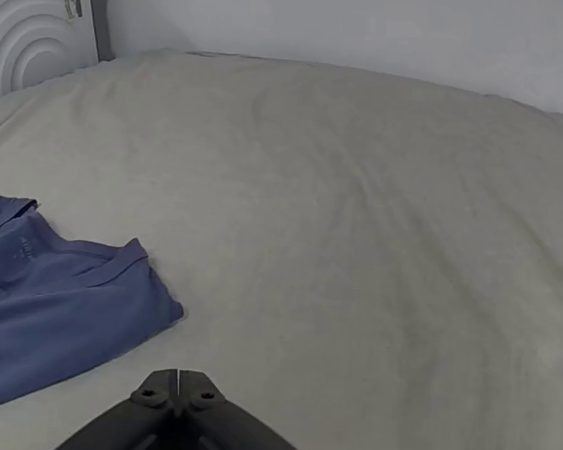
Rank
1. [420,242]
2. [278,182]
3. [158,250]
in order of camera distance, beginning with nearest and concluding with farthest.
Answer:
[158,250] < [420,242] < [278,182]

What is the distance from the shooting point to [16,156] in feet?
1.39

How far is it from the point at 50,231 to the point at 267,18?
1014mm

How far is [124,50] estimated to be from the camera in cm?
126.9

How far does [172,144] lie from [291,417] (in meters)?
0.37

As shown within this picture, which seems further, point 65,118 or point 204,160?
point 65,118

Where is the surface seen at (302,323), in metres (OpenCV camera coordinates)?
(0.016, 0.065, 0.246)

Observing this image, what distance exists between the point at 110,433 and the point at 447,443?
19.0cm

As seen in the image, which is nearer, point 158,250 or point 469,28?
point 158,250

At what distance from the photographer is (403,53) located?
3.231ft

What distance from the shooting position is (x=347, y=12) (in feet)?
3.20

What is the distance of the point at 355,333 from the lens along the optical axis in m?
0.24

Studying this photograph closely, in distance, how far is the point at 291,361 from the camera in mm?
222

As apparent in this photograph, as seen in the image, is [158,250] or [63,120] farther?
[63,120]

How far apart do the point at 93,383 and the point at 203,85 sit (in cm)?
65.7

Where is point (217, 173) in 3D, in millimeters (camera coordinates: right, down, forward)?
(-69, -56, 404)

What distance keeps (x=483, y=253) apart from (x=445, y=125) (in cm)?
35.8

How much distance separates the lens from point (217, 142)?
0.47 m

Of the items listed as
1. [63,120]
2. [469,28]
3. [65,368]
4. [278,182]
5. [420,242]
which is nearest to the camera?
[65,368]

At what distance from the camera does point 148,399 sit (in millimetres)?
88

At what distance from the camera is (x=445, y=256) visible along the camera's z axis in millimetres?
313

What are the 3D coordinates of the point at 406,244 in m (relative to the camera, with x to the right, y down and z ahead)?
(0.110, 0.017, 0.323)

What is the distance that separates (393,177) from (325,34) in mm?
783
